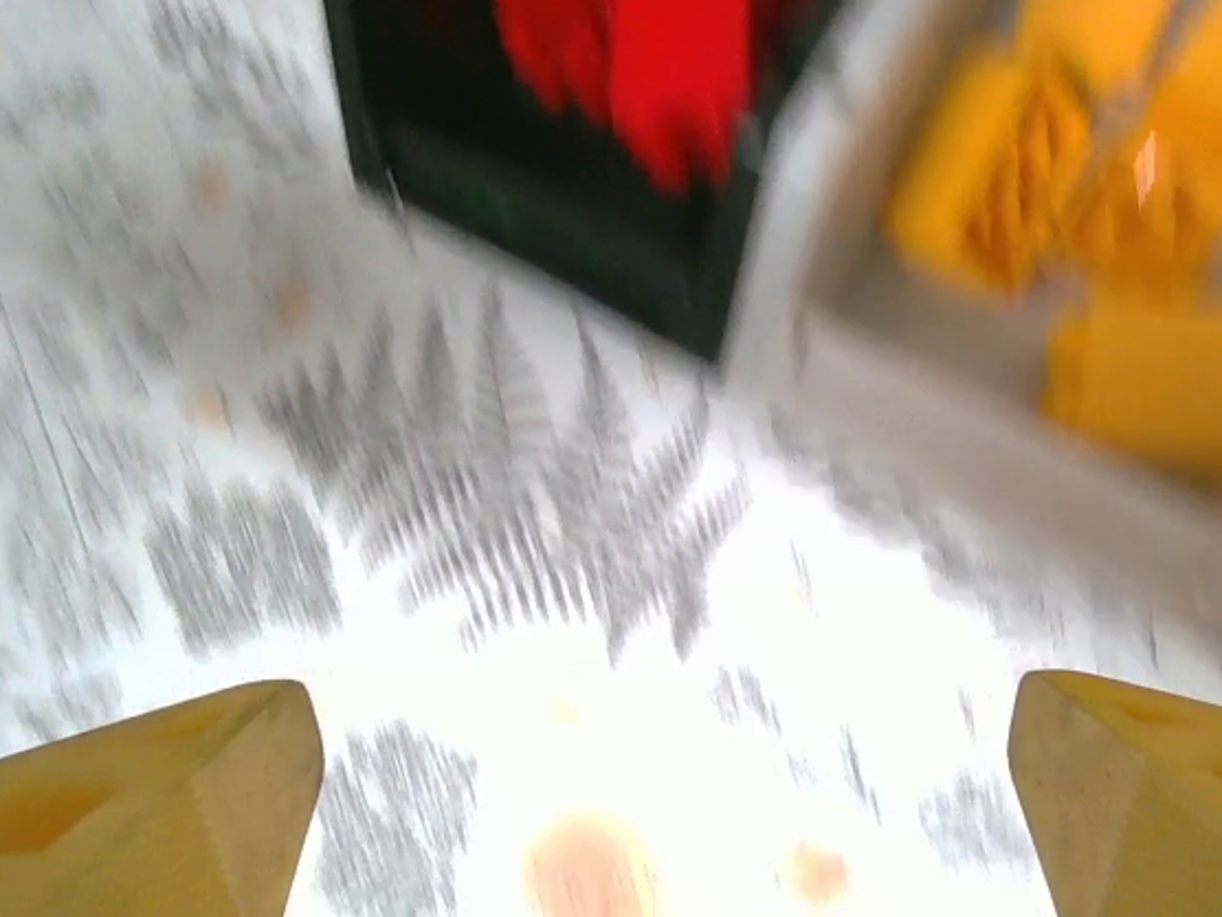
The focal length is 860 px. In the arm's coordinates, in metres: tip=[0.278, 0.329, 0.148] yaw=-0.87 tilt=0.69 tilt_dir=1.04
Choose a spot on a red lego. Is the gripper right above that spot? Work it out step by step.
Red lego: pixel (680, 42)
Where the gripper would land: (800, 631)
Error right in the image ≈ -0.014 m
Error up in the image ≈ 0.129 m
Image right, in the arm's axes = (cos(yaw), sin(yaw)) = (cos(-0.87), sin(-0.87)) = (0.645, -0.764)
Image up, in the arm's axes = (-sin(yaw), cos(yaw)) = (0.764, 0.645)
Move = error right × image right + error up × image up = -0.014 × (0.645, -0.764) + 0.129 × (0.764, 0.645) = (0.090, 0.094) m
Goal = tip + move = (0.278, 0.329) + (0.090, 0.094) = (0.368, 0.423) m
Distance to move = √(0.090² + 0.094²) = 0.130 m
Lined up (within 0.02 m)? 0.130 ≥ 0.02, so no
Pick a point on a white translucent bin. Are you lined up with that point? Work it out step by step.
White translucent bin: pixel (948, 390)
Where the gripper would land: (800, 631)
Error right in the image ≈ 0.038 m
Error up in the image ≈ 0.051 m
Image right, in the arm's axes = (cos(yaw), sin(yaw)) = (cos(-0.87), sin(-0.87)) = (0.645, -0.764)
Image up, in the arm's axes = (-sin(yaw), cos(yaw)) = (0.764, 0.645)
Move = error right × image right + error up × image up = 0.038 × (0.645, -0.764) + 0.051 × (0.764, 0.645) = (0.063, 0.004) m
Goal = tip + move = (0.278, 0.329) + (0.063, 0.004) = (0.341, 0.333) m
Distance to move = √(0.063² + 0.004²) = 0.063 m
Lined up (within 0.02 m)? 0.063 ≥ 0.02, so no
